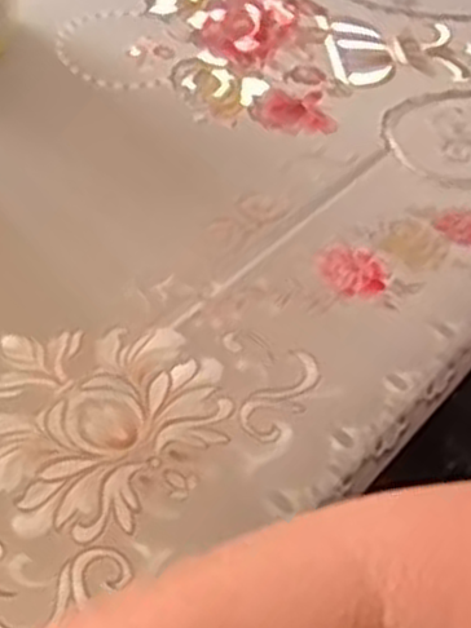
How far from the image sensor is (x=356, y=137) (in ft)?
1.839

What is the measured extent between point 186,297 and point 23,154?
0.126 metres

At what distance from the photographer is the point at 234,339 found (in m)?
0.445

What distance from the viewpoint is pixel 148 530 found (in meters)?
0.375

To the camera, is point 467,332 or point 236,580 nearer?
point 236,580

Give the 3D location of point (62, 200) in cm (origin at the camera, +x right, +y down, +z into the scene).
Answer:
(-8.7, -5.7, 48.9)

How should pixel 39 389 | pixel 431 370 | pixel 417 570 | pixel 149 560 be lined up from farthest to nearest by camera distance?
pixel 431 370 → pixel 39 389 → pixel 149 560 → pixel 417 570

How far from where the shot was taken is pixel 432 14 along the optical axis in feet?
2.173

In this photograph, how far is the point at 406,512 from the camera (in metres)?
0.269

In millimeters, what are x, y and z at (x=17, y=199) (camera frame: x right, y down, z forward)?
(-110, -57, 487)

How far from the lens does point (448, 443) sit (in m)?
0.654

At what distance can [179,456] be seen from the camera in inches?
15.66

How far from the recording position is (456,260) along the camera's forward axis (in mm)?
500

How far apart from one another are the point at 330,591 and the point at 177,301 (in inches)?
8.55

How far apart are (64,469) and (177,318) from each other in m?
0.094

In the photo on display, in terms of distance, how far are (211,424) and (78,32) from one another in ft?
0.963

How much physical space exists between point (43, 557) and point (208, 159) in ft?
0.789

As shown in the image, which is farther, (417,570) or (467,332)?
(467,332)

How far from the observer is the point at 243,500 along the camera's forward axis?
39.0cm

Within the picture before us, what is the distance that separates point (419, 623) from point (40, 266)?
269 millimetres

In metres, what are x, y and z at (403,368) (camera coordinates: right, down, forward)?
(0.072, 0.023, 0.448)

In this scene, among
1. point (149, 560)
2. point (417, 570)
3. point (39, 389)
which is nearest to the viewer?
point (417, 570)
